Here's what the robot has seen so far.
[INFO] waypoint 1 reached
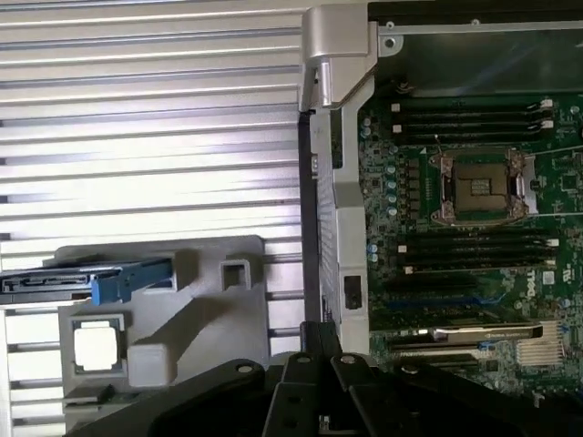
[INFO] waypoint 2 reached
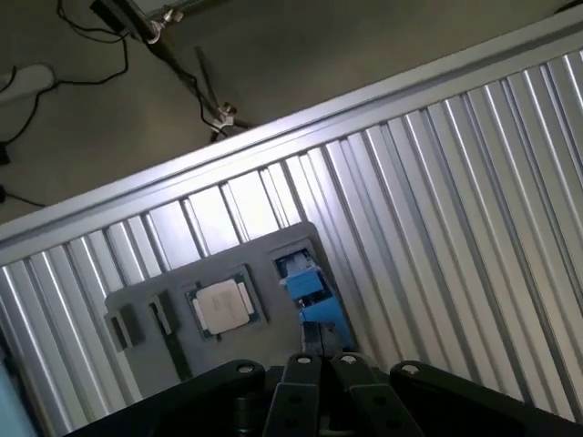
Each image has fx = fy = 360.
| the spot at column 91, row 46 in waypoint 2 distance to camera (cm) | 116 |
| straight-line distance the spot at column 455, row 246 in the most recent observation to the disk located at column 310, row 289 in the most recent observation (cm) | 22 |
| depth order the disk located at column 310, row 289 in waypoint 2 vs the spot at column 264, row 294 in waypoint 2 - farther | spot at column 264, row 294 in waypoint 2 |
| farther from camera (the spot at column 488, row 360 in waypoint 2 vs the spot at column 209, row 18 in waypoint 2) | spot at column 209, row 18 in waypoint 2 |
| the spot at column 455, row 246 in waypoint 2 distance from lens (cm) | 33 |
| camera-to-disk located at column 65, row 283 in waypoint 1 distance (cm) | 22 |
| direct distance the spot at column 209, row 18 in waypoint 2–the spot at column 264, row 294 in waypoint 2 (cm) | 112 |
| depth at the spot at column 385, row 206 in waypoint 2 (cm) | 33 |
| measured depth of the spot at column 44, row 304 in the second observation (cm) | 33 |
